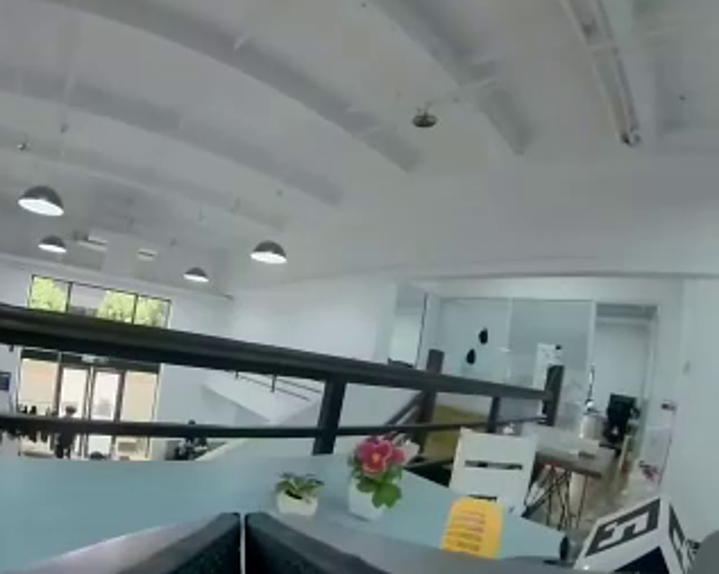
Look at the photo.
Query: how far away is point [466, 289] from the camera in this shot
Report lengths in meters. No need to be exact. Just the number.
Result: 5.7
Query: Tell me the distance from the camera to point [354, 71]. Report lengths in meters. No need to be exact. Just the number.
Result: 3.2
Query: depth check: point [357, 411] vs point [529, 182], which is farther
Result: point [529, 182]
Query: Say the depth of point [411, 85]. Report lengths in meters. No need to be exact. Just the number.
Result: 3.3
Query: Range to point [416, 343] in meters? No need to be exact. Just the number.
Result: 5.8
